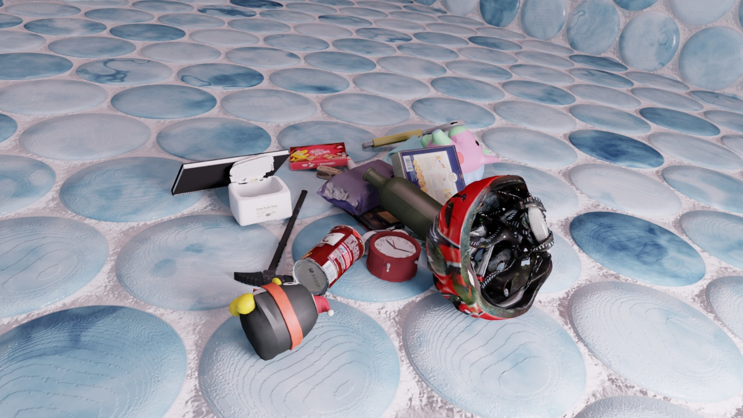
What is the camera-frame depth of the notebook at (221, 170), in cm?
105.1
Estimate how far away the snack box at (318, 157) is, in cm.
125.3
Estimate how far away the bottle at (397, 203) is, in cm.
99.9
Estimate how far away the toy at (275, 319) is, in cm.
73.8
